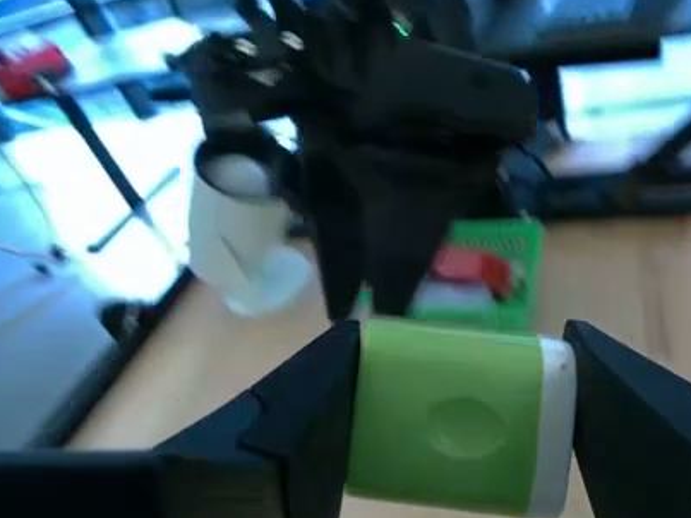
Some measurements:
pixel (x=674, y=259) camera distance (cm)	49
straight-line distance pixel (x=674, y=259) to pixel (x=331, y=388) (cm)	51
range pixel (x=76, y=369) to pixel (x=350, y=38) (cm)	225
